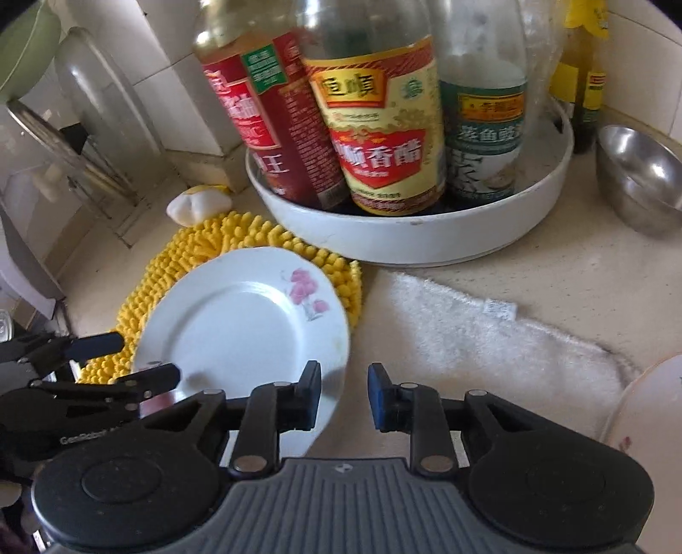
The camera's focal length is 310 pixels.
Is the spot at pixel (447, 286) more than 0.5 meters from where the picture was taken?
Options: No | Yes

No

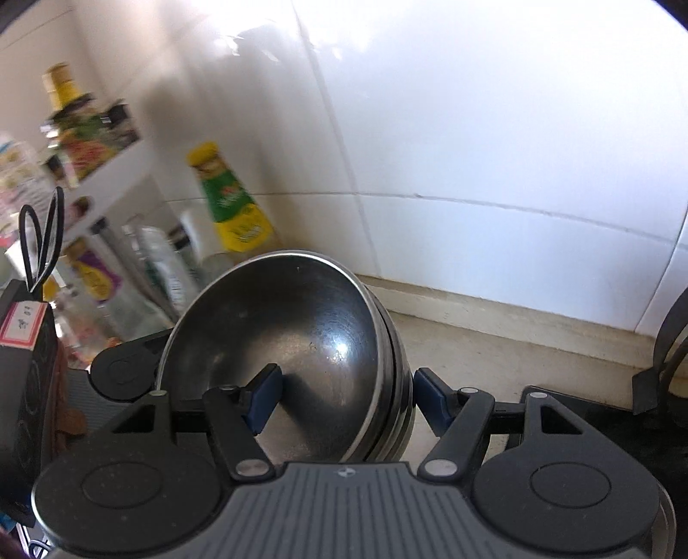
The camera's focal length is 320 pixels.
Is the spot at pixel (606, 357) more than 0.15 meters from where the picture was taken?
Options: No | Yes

Yes

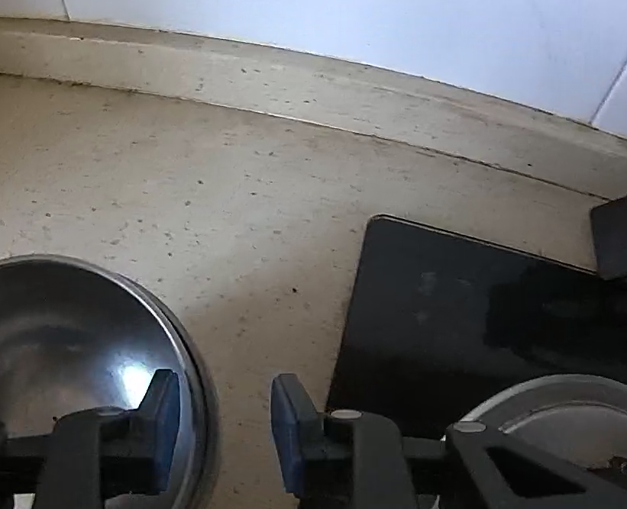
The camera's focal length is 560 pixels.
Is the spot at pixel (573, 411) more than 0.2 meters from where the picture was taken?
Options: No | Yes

Yes

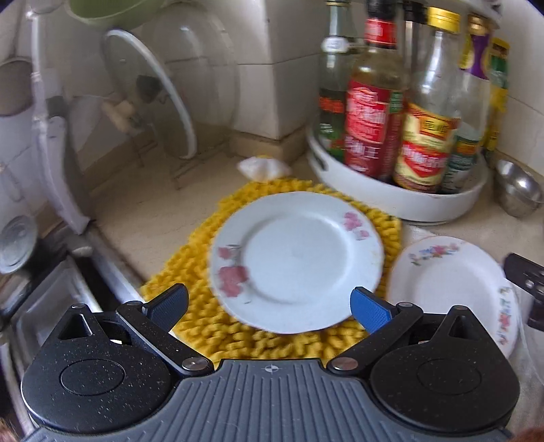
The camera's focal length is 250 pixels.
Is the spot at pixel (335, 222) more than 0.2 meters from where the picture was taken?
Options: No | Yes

Yes

